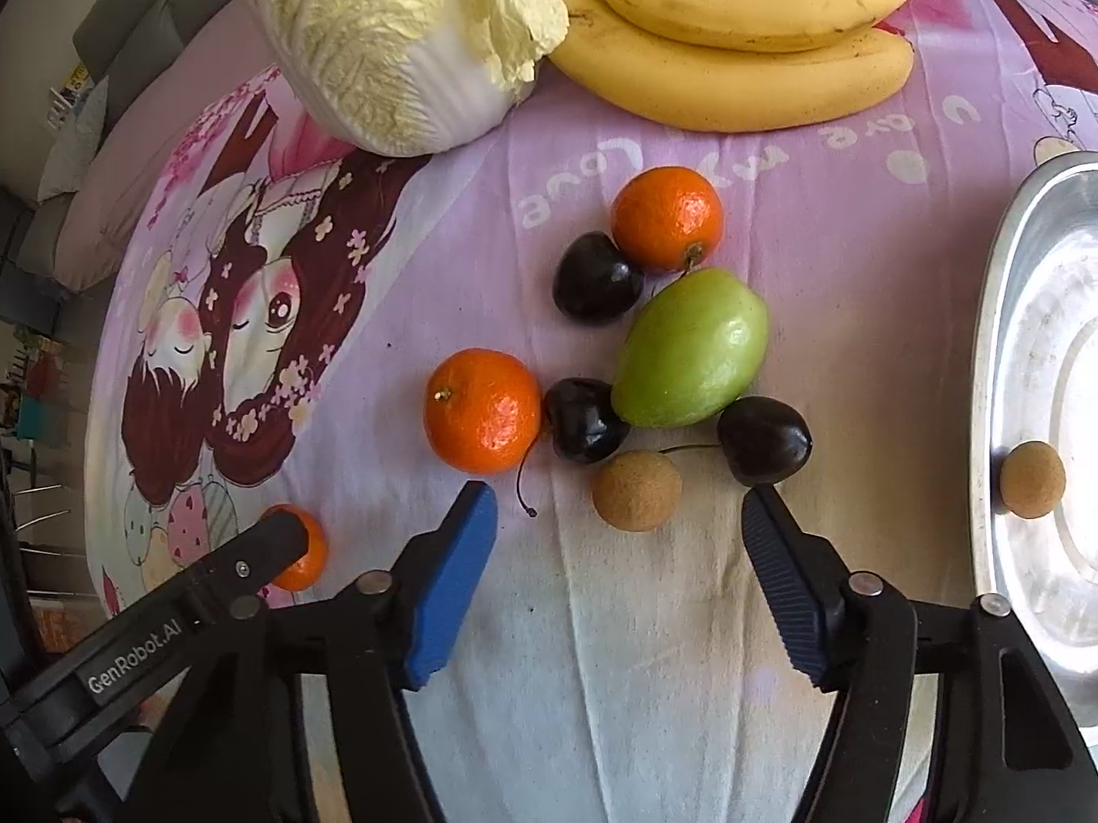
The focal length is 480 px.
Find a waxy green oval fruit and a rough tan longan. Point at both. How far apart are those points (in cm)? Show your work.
Waxy green oval fruit: at (691, 349), depth ~ 12.8 cm
Rough tan longan: at (637, 490), depth ~ 13.3 cm
Difference in the image plane ~ 4.3 cm
Depth difference = 13.3 - 12.8 = 0.5 cm
Total distance = sqrt(difference in the image plane**2 + depth difference**2) = sqrt(4.3**2 + 0.5**2) = 4.3 cm
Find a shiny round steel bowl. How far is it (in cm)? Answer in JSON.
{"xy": [1015, 299], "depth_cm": 12.6}
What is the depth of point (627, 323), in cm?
16.1
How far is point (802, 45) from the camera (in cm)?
13.9
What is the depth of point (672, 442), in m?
0.150
